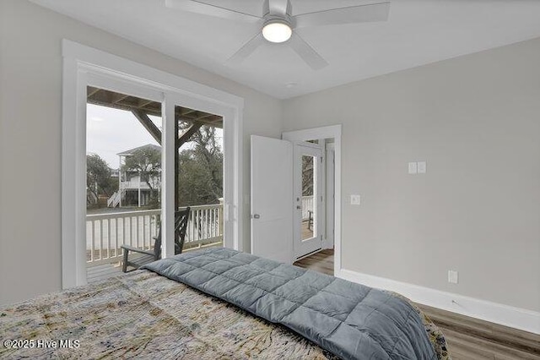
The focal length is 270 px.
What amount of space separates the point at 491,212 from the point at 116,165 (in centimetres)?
360

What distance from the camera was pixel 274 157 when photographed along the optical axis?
3811 millimetres

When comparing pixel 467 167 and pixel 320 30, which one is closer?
pixel 320 30

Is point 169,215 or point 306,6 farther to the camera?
point 169,215

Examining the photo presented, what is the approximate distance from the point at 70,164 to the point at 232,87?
79.1 inches

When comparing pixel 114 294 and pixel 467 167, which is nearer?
pixel 114 294

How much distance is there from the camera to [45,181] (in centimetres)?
198

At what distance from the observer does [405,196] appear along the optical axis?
122 inches

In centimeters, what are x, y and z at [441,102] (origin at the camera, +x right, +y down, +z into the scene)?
(184, -83, 286)

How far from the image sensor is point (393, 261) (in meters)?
3.17

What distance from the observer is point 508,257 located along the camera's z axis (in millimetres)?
2498

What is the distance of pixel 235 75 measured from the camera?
3.25m

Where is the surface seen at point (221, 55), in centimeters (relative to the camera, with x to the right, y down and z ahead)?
(-49, -126, 271)

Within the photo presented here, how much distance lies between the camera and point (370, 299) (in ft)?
4.23

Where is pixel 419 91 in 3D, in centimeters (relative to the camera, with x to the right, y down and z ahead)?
(169, -99, 300)

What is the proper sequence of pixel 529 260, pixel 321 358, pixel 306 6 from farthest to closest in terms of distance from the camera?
pixel 529 260 > pixel 306 6 > pixel 321 358

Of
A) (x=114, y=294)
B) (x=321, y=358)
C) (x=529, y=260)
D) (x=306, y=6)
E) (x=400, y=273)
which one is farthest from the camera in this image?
(x=400, y=273)

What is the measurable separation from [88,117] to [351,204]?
120 inches

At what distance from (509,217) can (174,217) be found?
3.27m

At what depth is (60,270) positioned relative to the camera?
205 cm

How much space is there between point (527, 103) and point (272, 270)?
2749 mm

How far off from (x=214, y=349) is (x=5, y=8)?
253 cm

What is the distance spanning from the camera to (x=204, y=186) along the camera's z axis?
10.4 feet
